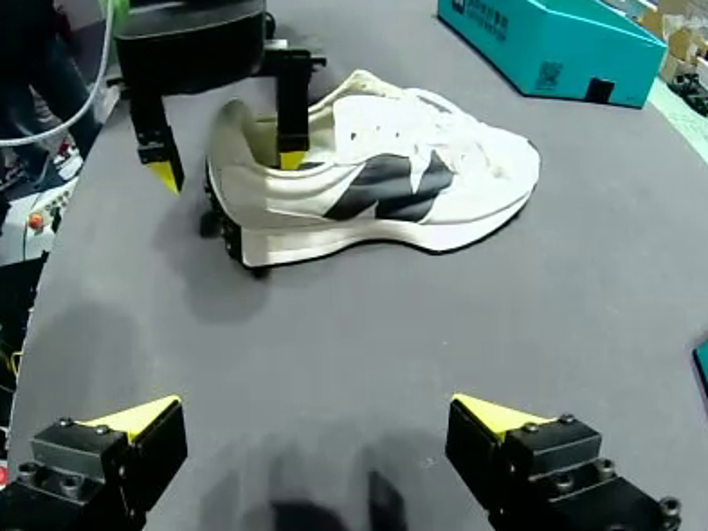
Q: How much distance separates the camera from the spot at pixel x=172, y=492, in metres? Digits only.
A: 0.193
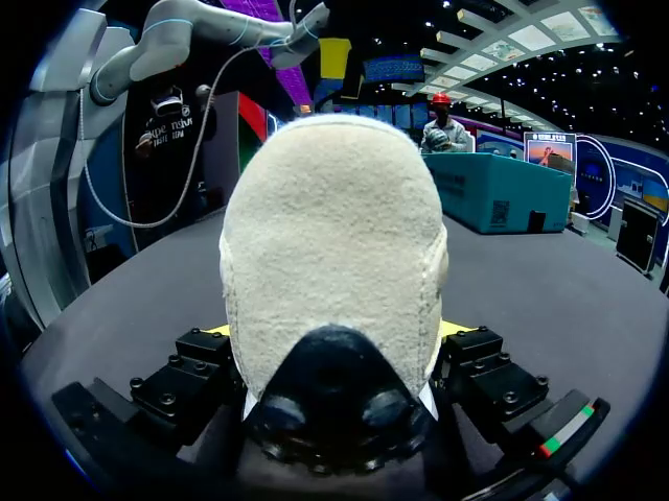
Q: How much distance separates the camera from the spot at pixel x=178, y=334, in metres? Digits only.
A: 0.126
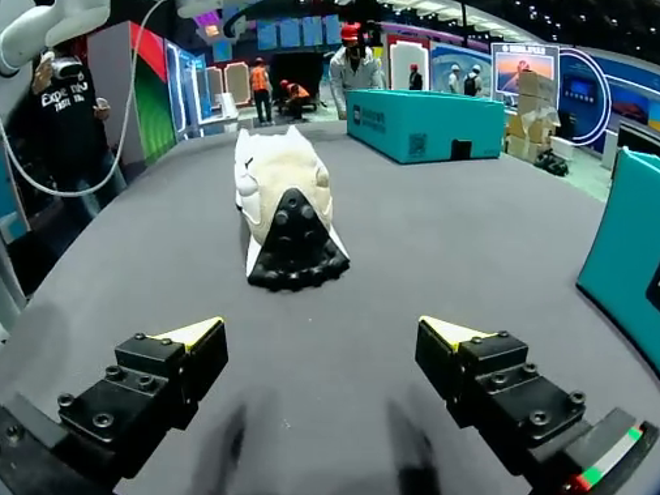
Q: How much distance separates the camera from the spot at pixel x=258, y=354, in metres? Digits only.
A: 0.175
